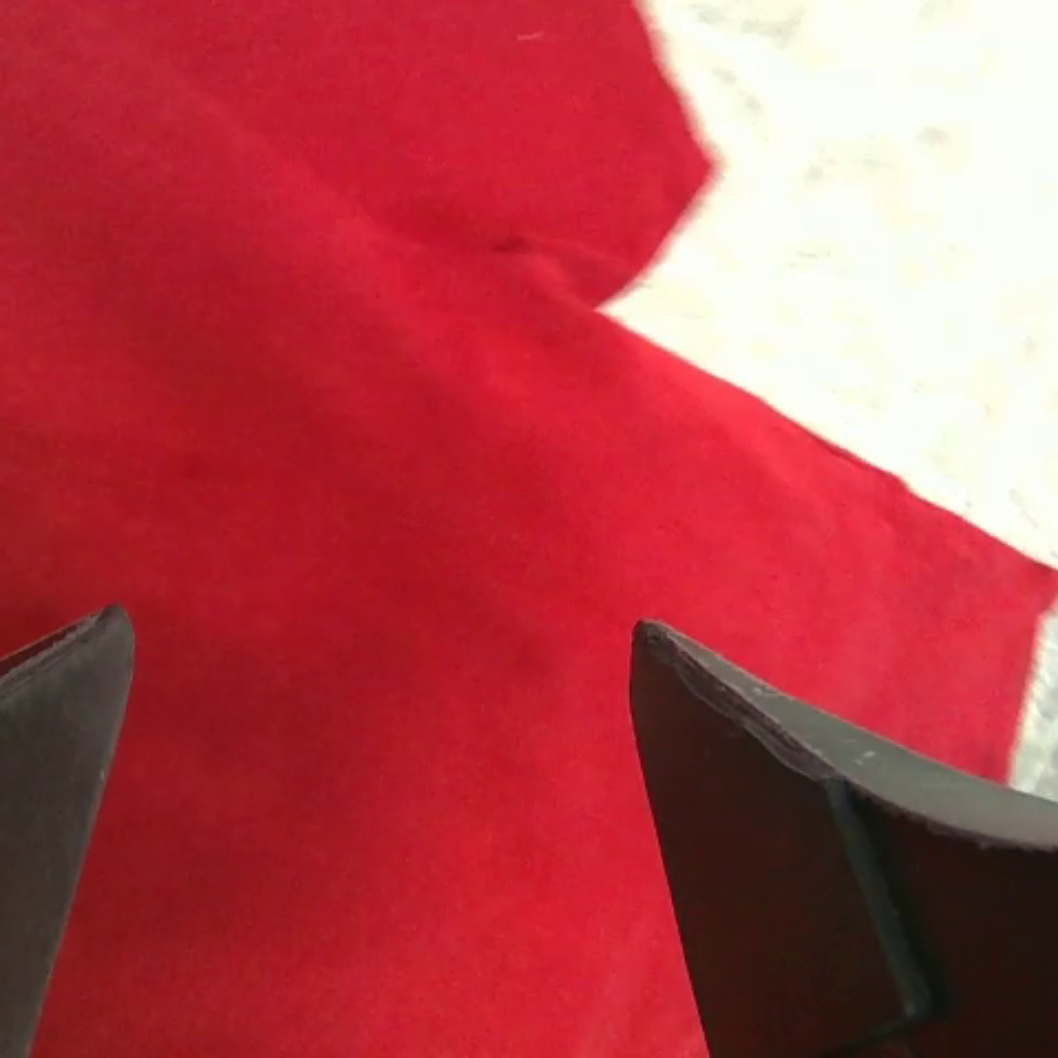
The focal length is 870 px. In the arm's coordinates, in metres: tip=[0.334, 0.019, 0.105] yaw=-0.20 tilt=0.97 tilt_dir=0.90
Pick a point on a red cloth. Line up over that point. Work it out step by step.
Red cloth: at (374, 553)
Going straight down, the gripper lands at: (194, 582)
Gap right in the image ≈ 0.054 m
Gap up in the image ≈ 0.006 m
Image right, in the arm's axes = (cos(yaw), sin(yaw)) = (cos(-0.20), sin(-0.20)) = (0.980, -0.199)
Image up, in the arm's axes = (-sin(yaw), cos(yaw)) = (0.199, 0.980)
Move = gap right · image right + gap up · image up = 0.054 · (0.980, -0.199) + 0.006 · (0.199, 0.980) = (0.054, -0.005) m
Goal = tip + move = (0.334, 0.019) + (0.054, -0.005) = (0.388, 0.014) m
Length of the move = √(0.054² + (-0.005)²) = 0.054 m
Lined up already (within 0.02 m)? 0.054 ≥ 0.02, so no
